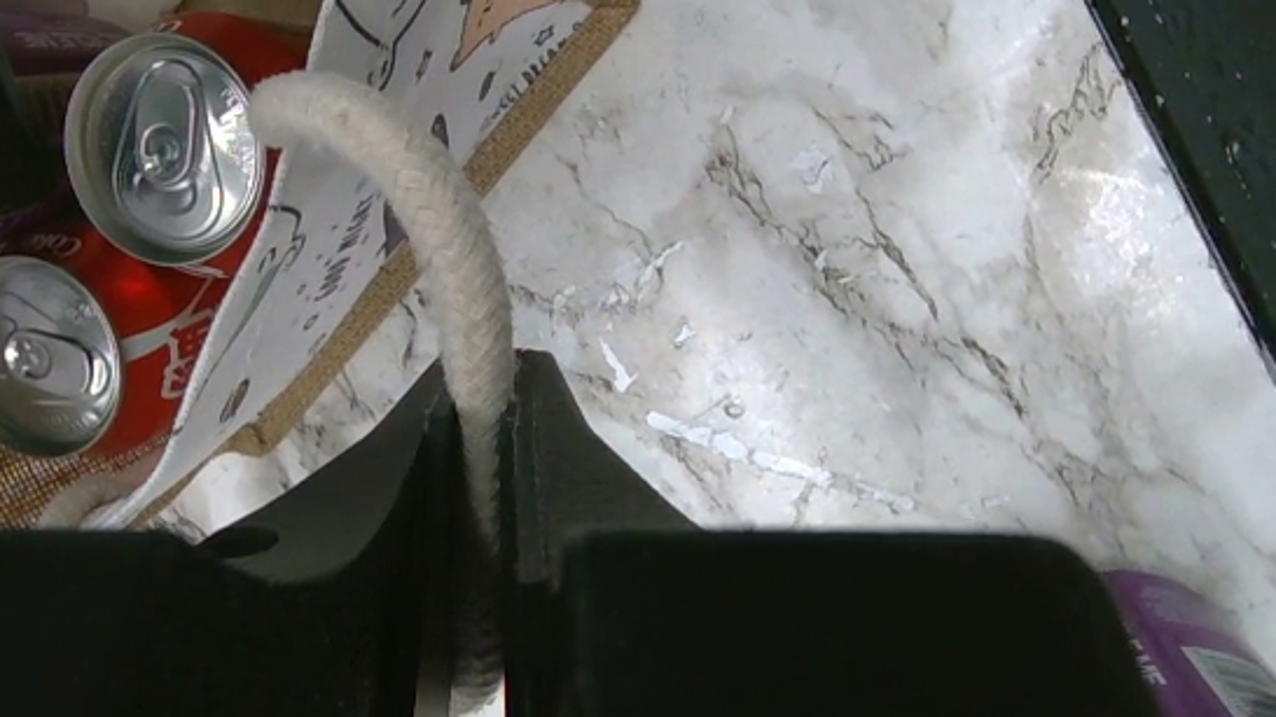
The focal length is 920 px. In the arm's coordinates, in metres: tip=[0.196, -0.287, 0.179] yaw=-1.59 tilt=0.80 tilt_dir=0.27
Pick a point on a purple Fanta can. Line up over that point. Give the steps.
Purple Fanta can: pixel (1207, 678)
Going straight down, the gripper lands at: (647, 258)
Gap right in the picture ~ 0.150 m
Gap up in the picture ~ -0.095 m
Picture right, in the arm's axes = (cos(yaw), sin(yaw)) = (cos(-1.59), sin(-1.59)) = (-0.019, -1.000)
Picture up, in the arm's axes = (-sin(yaw), cos(yaw)) = (1.000, -0.019)
Move = gap right * picture right + gap up * picture up = 0.150 * (-0.019, -1.000) + (-0.095) * (1.000, -0.019) = (-0.098, -0.148) m
New position = tip + move = (0.196, -0.287) + (-0.098, -0.148) = (0.098, -0.435) m
Distance to move = sqrt((-0.098)**2 + (-0.148)**2) = 0.178 m
Lined up before the move (within 0.02 m)? 0.178 >= 0.02, so no
